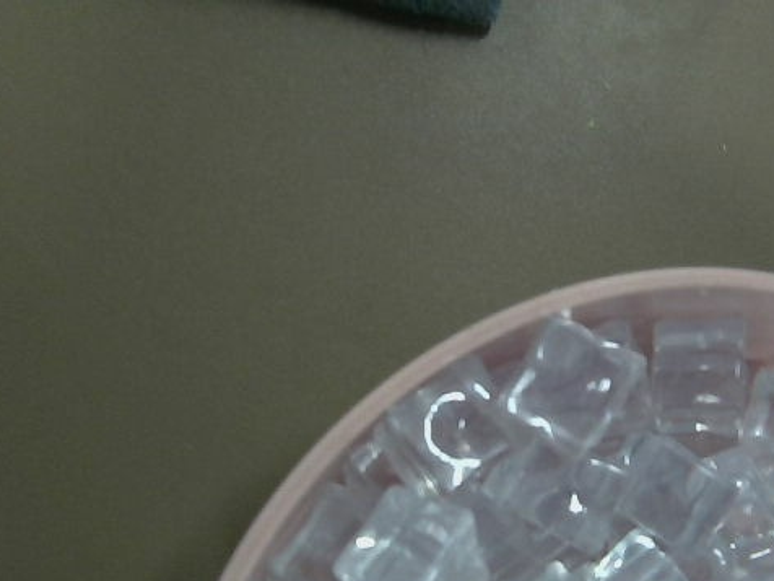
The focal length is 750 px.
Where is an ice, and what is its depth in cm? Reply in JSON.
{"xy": [574, 383], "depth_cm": 19.5}
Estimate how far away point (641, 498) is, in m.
0.191
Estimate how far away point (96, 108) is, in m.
0.204
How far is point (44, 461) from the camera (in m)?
0.206
